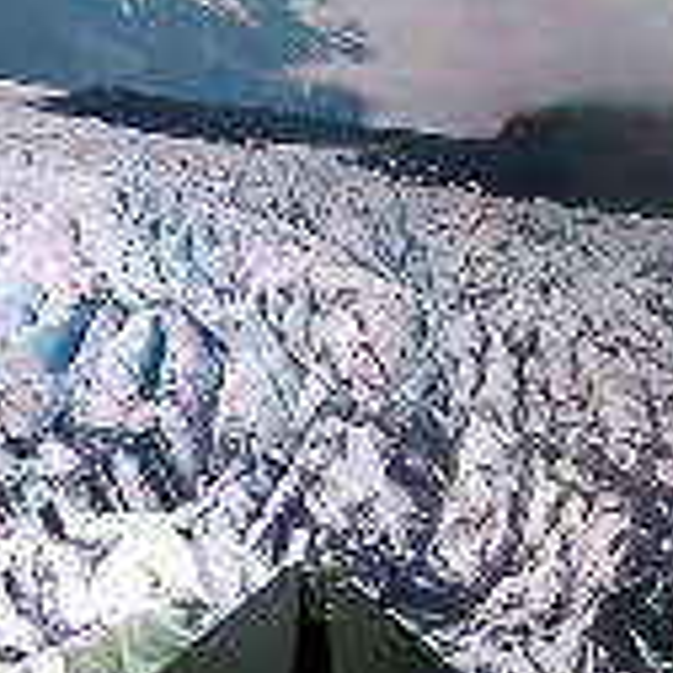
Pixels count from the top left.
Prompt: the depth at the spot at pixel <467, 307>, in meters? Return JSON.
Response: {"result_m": 0.810}

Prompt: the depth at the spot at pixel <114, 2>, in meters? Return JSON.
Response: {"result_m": 0.768}

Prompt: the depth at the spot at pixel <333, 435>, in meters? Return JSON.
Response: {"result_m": 0.709}

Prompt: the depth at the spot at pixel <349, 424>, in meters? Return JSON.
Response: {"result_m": 0.718}

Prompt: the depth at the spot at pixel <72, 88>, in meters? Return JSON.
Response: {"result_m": 0.721}

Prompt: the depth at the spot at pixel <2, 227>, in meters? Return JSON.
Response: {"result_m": 0.655}

